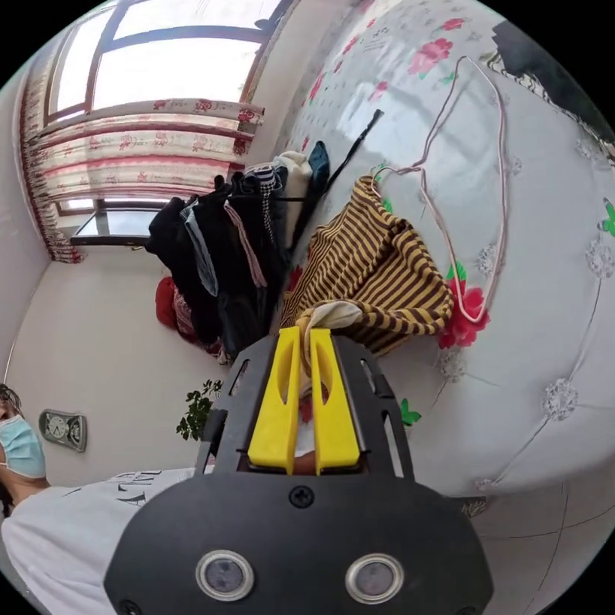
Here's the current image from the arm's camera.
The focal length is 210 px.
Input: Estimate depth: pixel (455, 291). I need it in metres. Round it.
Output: 0.20 m
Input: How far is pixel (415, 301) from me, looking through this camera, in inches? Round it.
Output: 10 in
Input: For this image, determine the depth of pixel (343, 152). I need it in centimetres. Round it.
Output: 50 cm
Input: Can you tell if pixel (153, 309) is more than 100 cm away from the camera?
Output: Yes
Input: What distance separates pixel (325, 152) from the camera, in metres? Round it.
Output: 0.59 m
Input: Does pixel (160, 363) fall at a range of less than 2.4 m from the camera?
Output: Yes
